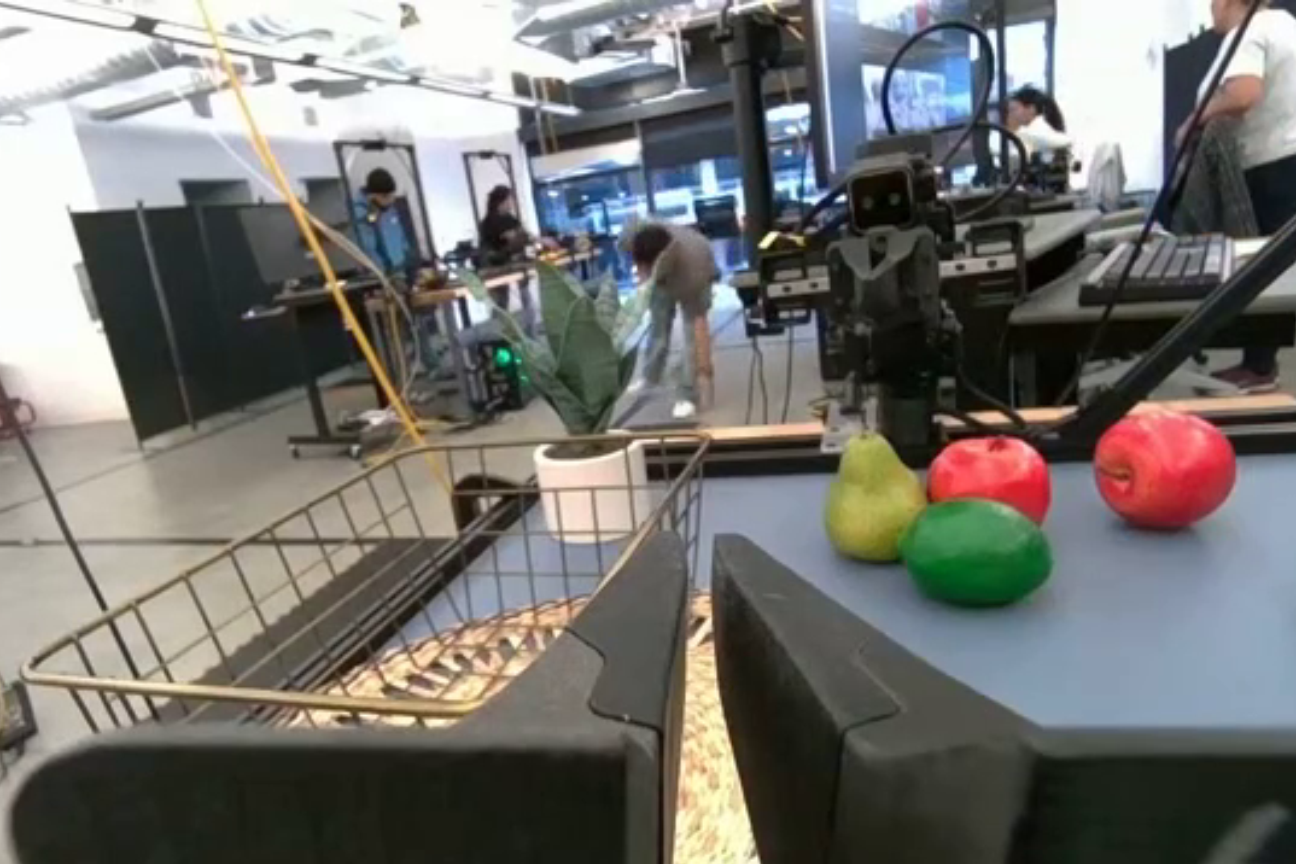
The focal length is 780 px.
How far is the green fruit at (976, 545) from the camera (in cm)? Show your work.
Real span ≈ 6.2 cm
Edge pixels: (976, 500), (976, 604)
Span in pixels = 604 - 500 = 104 px
Depth = focal length · real span / span in pixels = 780 · 6.2 / 104 = 46.5 cm
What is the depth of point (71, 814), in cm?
3.6
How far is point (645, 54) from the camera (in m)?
4.937
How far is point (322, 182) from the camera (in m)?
5.183
